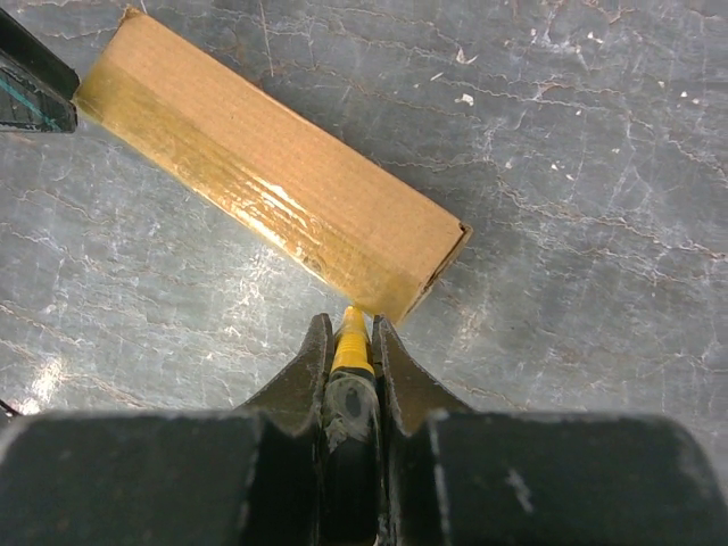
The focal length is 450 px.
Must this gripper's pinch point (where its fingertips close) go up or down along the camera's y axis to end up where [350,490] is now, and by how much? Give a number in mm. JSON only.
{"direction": "down", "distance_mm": 20}

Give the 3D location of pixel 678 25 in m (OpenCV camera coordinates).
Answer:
(0.174, -0.136, 0.242)

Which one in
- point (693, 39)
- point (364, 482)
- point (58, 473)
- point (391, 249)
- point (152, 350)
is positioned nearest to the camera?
point (58, 473)

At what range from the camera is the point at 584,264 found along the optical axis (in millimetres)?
259

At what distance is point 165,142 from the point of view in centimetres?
19.3

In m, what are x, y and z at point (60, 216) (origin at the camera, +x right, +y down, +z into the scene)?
(-0.214, -0.040, 0.312)

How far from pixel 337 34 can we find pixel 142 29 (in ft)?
0.390

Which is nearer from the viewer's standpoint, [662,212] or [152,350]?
[662,212]

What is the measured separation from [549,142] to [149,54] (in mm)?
213

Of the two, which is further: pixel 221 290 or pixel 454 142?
pixel 221 290

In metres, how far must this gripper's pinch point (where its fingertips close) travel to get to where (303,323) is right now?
0.145

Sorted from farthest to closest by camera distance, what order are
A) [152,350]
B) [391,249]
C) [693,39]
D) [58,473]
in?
[152,350] > [693,39] > [391,249] > [58,473]

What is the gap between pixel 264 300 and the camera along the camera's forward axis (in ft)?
0.958

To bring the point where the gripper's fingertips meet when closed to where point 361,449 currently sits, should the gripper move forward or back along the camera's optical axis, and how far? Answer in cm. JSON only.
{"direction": "back", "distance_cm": 7.0}

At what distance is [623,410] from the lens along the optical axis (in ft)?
0.857

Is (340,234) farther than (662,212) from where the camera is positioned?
No

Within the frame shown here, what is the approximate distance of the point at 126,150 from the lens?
30.0cm

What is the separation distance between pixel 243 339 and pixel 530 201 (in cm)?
20.1

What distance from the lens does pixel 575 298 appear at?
261 mm

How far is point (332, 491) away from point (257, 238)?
22.9 cm

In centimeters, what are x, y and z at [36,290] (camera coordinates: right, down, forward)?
(-23.6, 1.2, 32.0)

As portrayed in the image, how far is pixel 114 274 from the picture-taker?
0.308 meters

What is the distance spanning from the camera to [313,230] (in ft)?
0.610

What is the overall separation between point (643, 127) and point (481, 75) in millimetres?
96

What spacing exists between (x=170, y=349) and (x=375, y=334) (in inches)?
8.98

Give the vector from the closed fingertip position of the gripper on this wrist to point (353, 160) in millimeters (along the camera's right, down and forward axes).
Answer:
(-1, -65, 35)

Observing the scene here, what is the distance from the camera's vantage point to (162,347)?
12.08 inches
